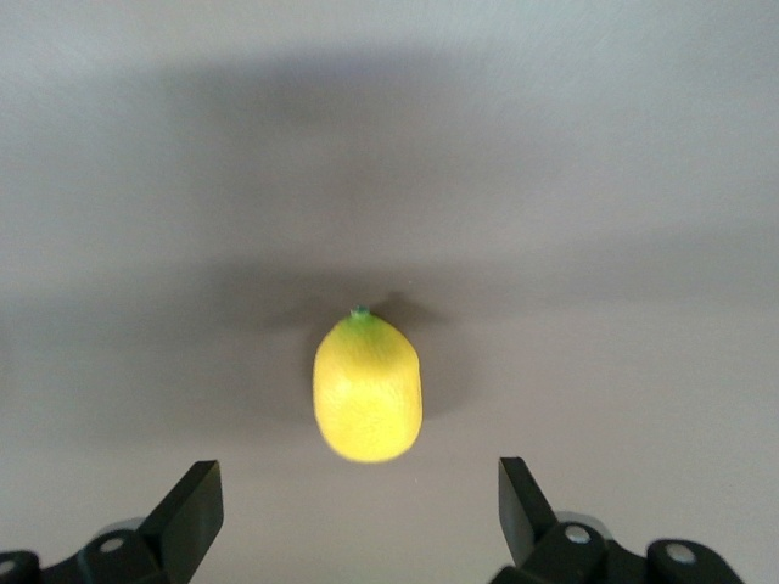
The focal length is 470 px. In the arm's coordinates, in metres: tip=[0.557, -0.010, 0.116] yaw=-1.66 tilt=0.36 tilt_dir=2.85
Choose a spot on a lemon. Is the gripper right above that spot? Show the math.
Lemon: at (366, 364)
Spot straight below the gripper: (388, 298)
Offset right in the image: about -0.007 m
Offset up in the image: about -0.013 m
Image right, in the arm's axes = (cos(yaw), sin(yaw)) = (cos(-1.66), sin(-1.66)) = (-0.089, -0.996)
Image up, in the arm's axes = (-sin(yaw), cos(yaw)) = (0.996, -0.089)
Move = offset right * image right + offset up * image up = -0.007 * (-0.089, -0.996) + (-0.013) * (0.996, -0.089) = (-0.012, 0.008) m
Target = tip + move = (0.557, -0.010) + (-0.012, 0.008) = (0.545, -0.002) m
Distance to move = sqrt((-0.012)^2 + 0.008^2) = 0.014 m
Lined up (within 0.02 m)? 0.014 < 0.02, so yes
